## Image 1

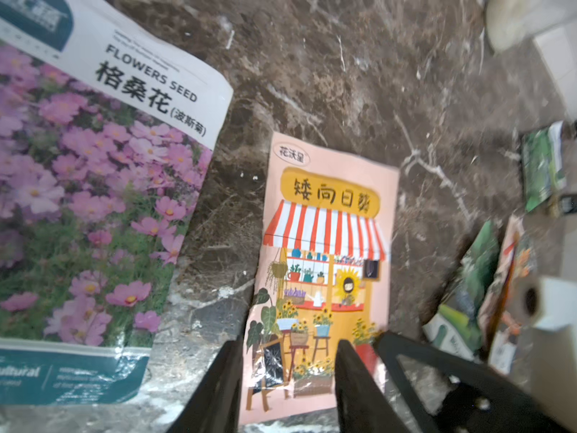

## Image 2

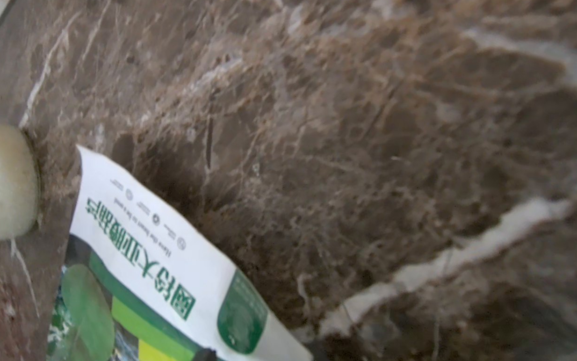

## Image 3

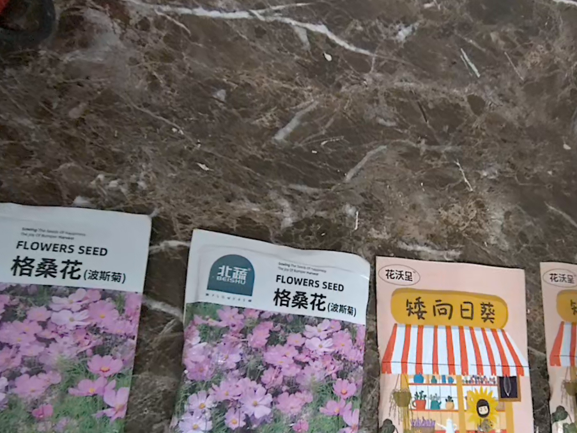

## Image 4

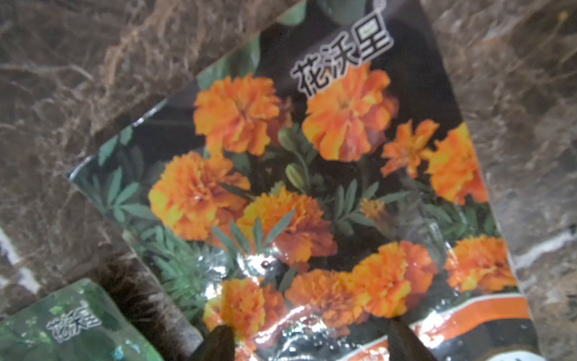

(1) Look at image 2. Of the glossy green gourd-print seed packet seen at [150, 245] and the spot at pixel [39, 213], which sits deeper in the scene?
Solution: spot at pixel [39, 213]
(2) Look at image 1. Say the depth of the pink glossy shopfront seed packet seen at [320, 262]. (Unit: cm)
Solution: 17.9
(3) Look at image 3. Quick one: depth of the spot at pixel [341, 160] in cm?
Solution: 30.3
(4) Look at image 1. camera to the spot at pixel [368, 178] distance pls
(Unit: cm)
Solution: 20.9
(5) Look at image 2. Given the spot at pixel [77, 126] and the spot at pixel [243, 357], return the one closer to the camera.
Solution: spot at pixel [243, 357]
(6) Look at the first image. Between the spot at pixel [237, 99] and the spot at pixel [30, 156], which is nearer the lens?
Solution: spot at pixel [30, 156]
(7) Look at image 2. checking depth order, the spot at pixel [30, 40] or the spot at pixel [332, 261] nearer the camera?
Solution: spot at pixel [332, 261]
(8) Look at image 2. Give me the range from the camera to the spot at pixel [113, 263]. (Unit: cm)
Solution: 11.6
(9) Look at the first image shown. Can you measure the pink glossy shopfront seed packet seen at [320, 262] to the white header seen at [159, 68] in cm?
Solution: 14.7
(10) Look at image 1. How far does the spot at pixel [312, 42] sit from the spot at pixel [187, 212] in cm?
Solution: 14.8
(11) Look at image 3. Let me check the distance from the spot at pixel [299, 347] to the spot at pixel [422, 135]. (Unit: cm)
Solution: 17.3
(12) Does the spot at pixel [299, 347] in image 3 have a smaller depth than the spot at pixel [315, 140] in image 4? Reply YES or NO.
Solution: NO
